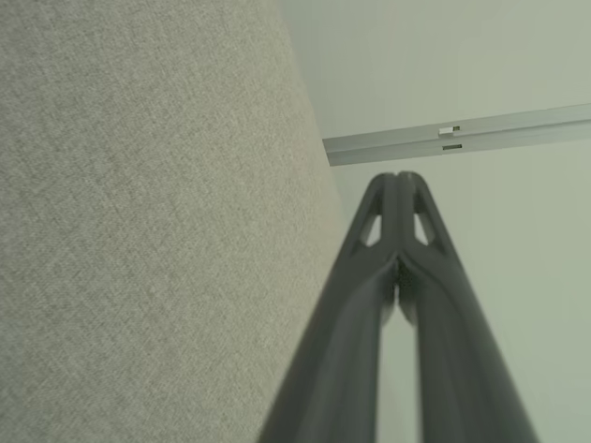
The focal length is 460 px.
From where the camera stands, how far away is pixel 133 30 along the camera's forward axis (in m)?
0.226

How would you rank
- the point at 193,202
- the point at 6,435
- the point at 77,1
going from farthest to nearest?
the point at 193,202 → the point at 77,1 → the point at 6,435

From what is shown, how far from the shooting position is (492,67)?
66.4cm

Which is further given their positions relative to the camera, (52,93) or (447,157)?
(447,157)

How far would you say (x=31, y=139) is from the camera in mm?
179

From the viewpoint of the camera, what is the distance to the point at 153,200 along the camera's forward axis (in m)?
0.234

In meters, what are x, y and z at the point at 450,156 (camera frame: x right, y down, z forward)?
(0.281, -0.115, 0.784)

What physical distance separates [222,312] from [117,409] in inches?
3.07

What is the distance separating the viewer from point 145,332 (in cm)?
22.8

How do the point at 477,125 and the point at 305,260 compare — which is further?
the point at 477,125

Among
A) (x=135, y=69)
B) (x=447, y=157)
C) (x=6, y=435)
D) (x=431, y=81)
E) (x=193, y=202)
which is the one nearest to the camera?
(x=6, y=435)

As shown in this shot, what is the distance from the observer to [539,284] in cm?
89.6

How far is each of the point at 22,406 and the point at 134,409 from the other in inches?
2.07

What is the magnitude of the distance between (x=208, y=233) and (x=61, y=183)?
0.306 ft

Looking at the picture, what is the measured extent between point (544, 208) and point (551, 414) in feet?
2.065

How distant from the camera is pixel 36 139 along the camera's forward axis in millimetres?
181

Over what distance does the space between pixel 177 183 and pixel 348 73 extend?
554 mm

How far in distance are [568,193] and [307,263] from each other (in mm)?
621

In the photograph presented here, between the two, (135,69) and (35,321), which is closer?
(35,321)

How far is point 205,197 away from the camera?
0.270 m

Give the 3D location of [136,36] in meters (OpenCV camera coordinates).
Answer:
(-0.076, -0.090, 0.226)

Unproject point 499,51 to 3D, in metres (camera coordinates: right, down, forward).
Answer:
(0.318, -0.265, 0.647)

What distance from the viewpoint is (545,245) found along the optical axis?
0.840m
